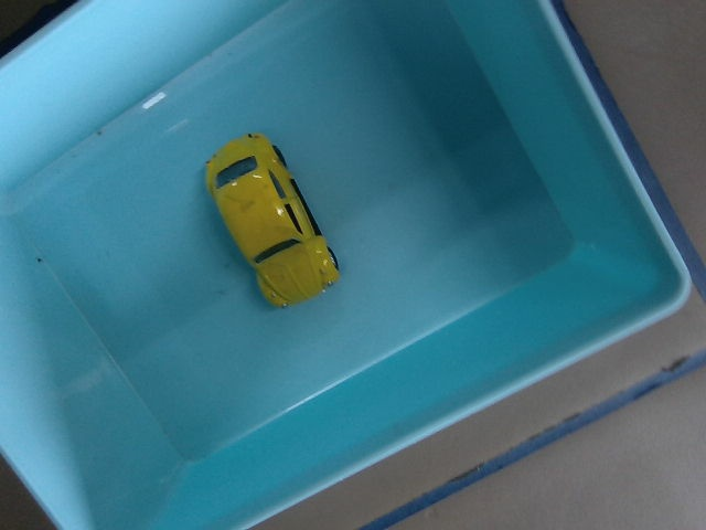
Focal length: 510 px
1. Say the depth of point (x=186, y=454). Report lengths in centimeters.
36
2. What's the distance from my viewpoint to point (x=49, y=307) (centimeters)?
33
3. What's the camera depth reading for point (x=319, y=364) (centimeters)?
34
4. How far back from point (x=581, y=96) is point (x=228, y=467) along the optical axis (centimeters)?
11
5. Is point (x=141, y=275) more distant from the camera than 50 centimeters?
no
